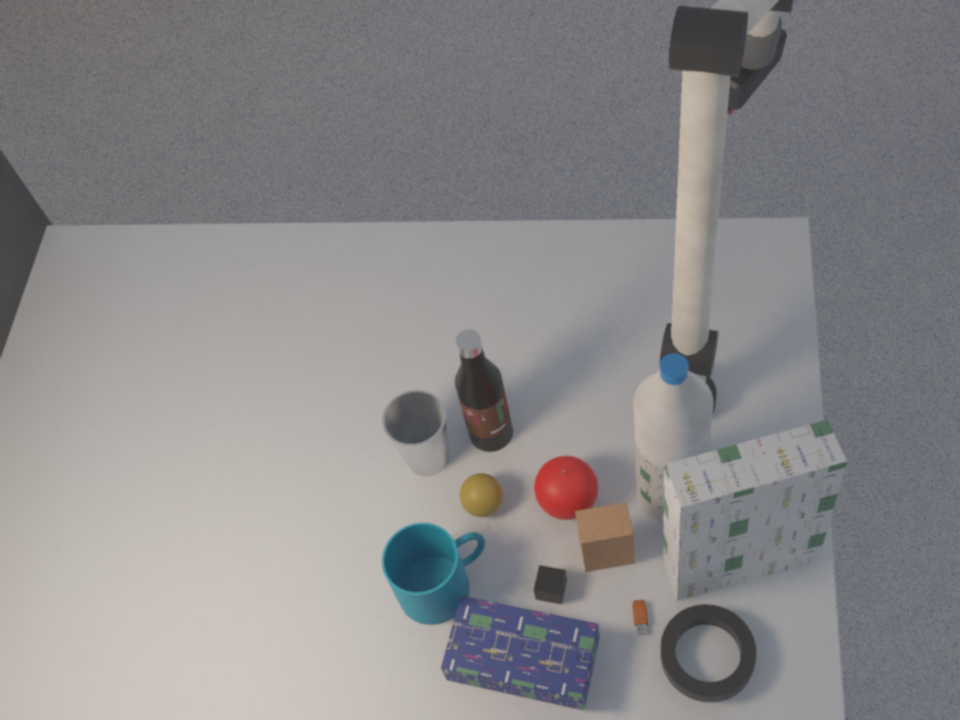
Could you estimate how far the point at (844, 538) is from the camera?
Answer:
The point at (844, 538) sits about 234 cm away.
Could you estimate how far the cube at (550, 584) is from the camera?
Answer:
The cube at (550, 584) sits about 144 cm away.
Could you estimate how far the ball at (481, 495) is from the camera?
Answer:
The ball at (481, 495) sits about 149 cm away.
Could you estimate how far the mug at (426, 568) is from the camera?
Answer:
The mug at (426, 568) sits about 150 cm away.
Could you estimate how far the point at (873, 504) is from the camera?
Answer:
The point at (873, 504) sits about 237 cm away.
